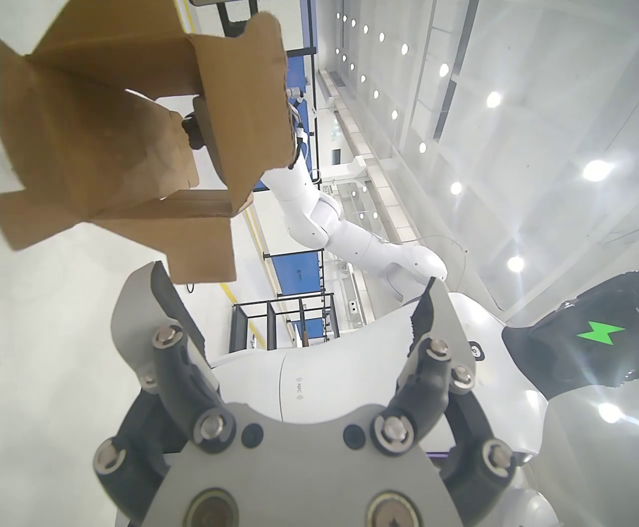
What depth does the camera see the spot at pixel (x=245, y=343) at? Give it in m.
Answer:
2.60
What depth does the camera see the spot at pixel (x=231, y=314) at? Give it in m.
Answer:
2.47
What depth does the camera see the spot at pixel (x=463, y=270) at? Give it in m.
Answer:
4.62
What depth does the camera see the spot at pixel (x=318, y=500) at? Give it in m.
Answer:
0.05
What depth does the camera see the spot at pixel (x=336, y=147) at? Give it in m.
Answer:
6.73
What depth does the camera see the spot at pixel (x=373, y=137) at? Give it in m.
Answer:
6.51
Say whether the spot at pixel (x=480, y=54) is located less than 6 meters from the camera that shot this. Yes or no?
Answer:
yes
